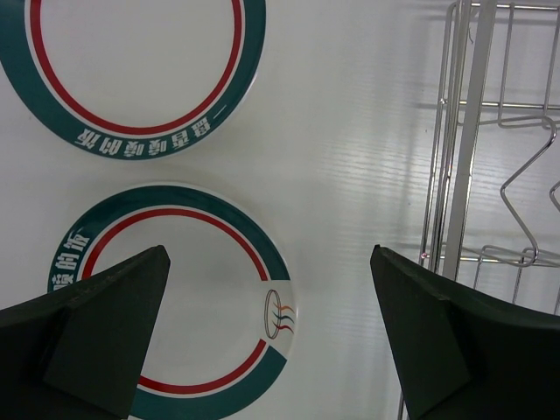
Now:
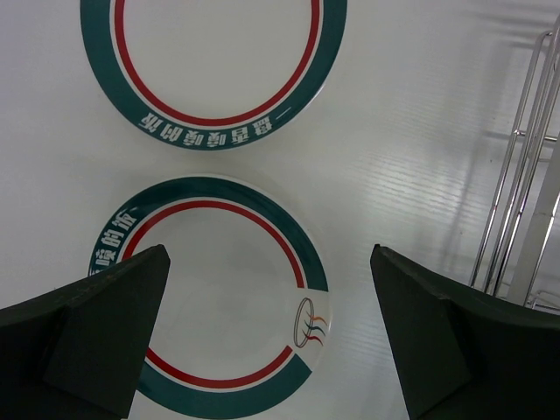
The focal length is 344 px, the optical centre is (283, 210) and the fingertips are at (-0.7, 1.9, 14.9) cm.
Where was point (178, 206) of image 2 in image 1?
[131, 218]
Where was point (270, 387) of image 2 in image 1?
[250, 381]
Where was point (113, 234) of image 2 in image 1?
[67, 257]
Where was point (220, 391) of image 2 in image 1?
[202, 395]
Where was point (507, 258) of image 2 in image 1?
[443, 220]
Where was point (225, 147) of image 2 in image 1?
[167, 153]
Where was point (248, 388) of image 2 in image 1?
[228, 386]
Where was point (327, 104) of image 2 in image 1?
[262, 98]
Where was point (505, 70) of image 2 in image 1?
[424, 43]
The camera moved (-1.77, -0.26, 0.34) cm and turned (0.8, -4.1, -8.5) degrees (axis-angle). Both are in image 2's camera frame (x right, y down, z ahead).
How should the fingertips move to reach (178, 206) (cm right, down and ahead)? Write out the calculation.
Same point in image 1: (131, 218)
Lens distortion: small, but the point shifts too little to triangulate reliably
Estimated depth ≈ 27.4 cm
Right of the camera = (x - centre x) × depth / focal length = (178 - 283) × 27.4 / 344 = -8.4 cm
Down from the camera = (y - centre y) × depth / focal length = (206 - 210) × 27.4 / 344 = -0.3 cm
Offset = (right, down, depth) - fingertips = (-8.4, -0.3, 27.4) - (-0.7, 1.9, 14.9) = (-7.7, -2.2, 12.5) cm
Between the fingers? no
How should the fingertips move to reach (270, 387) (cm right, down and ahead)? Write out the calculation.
Same point in image 1: (250, 381)
Lens distortion: small
Corrected for the turn = (250, 381) rotated by (-0.8, 4.1, 8.5) degrees = (249, 381)
Disparity in x = 249 - 270 = -21 px
Pixels from centre = 249 - 283 = -34 px
Depth = (focal length × move right - pixels from centre × move ahead) / disparity = (344 × (-1.77) - (-34) × 0.34) / (-21) = (-608.88 - (-11.56)) / (-21) = -597.32 / (-21) = 28.4 cm
Right of the camera = (x - centre x) × depth / focal length = (270 - 283) × 28.4 / 344 = -1.1 cm
Down from the camera = (y - centre y) × depth / focal length = (387 - 210) × 28.4 / 344 = 14.6 cm
Offset = (right, down, depth) - fingertips = (-1.1, 14.6, 28.4) - (-0.7, 1.9, 14.9) = (-0.4, 12.7, 13.5) cm
Between the fingers? no
